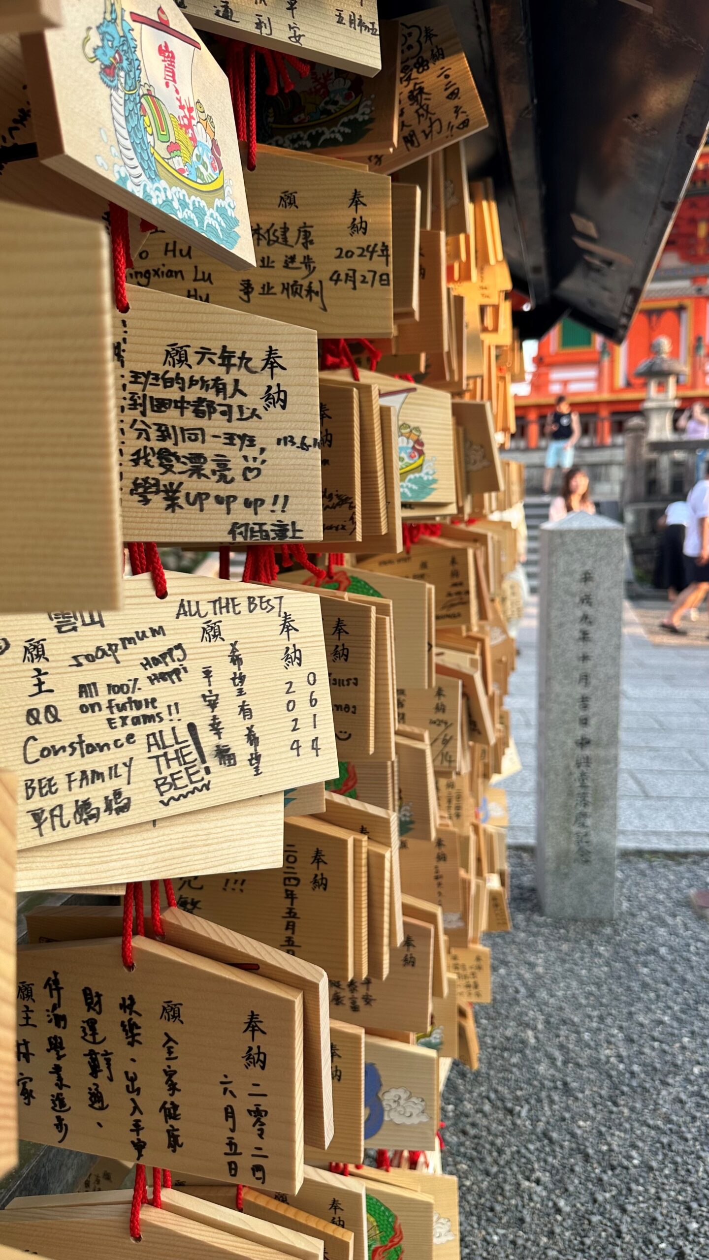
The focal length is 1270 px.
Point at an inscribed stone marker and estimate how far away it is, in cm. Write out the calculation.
Location: (578, 716)
Edges: (574, 916), (582, 512)
Span in pixels = √((582 − 574)² + (916 − 512)²) = 404 px
Actual span ≈ 148.8 cm
Depth = focal length × actual span ÷ span in pixels = 1270 × 148.8 ÷ 404 = 467.8 cm
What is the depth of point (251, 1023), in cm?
159.8
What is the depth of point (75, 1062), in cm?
164.7
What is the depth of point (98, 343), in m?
1.30
